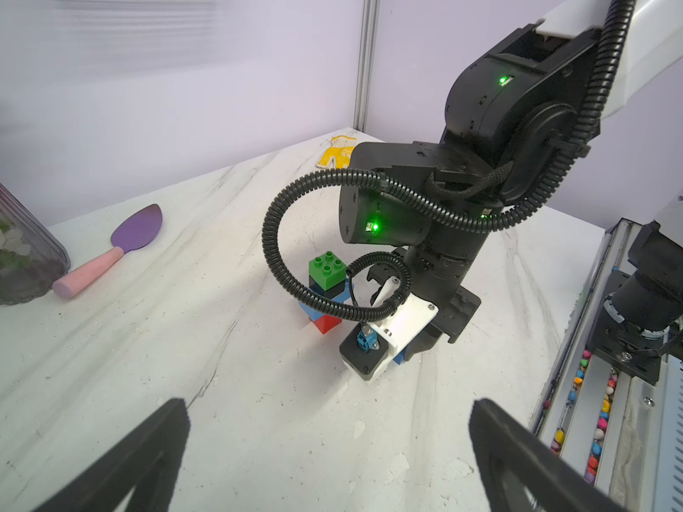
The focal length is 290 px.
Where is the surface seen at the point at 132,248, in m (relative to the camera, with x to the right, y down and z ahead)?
(-0.337, -0.011, 0.455)

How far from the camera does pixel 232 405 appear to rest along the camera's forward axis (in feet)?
1.00

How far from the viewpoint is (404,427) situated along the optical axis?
304mm

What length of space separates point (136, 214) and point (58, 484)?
0.38 meters

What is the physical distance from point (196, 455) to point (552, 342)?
1.460ft

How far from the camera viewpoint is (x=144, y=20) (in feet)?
1.54

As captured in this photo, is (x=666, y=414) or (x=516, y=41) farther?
(x=666, y=414)

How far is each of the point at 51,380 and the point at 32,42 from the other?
0.44 m

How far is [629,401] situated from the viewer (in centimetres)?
34.5

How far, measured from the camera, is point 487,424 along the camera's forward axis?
0.290 feet

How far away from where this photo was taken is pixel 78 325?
0.35 m

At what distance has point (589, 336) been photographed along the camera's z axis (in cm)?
40.3

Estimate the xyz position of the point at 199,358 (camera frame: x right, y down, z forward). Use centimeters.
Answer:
(-16.9, 11.4, 33.8)

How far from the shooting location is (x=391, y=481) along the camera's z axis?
0.27 metres

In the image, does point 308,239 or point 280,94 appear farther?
point 280,94

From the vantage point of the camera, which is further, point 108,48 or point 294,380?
point 108,48

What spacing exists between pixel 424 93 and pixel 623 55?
708 millimetres

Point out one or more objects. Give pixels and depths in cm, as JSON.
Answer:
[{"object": "white marble table", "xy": [153, 355], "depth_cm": 33.6}]
